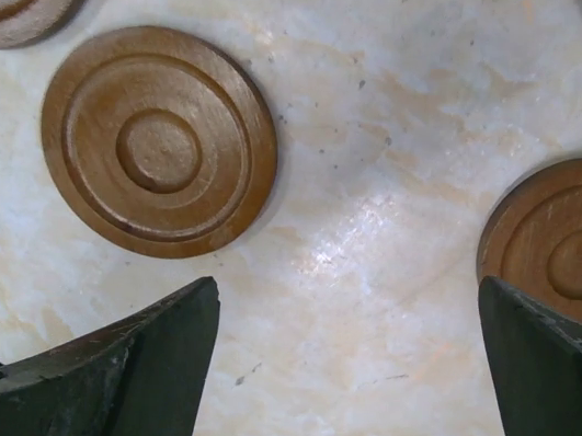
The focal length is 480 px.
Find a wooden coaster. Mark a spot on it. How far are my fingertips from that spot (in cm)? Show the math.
Where the fingertips would meet: at (348, 286), depth ≈ 14.9 cm
Wooden coaster: at (158, 136), depth ≈ 22.4 cm
Ahead = object depth - fingertip depth = 22.4 - 14.9 = 7.5 cm
Right of the fingertips ≈ -9.2 cm
Down from the fingertips ≈ -6.1 cm
Distance = √(ahead² + right² + down²) = √(7.5² + (-9.2)² + (-6.1)²) = 13.3 cm
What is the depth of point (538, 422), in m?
0.100
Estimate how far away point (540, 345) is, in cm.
9.9
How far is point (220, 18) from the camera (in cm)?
21.1
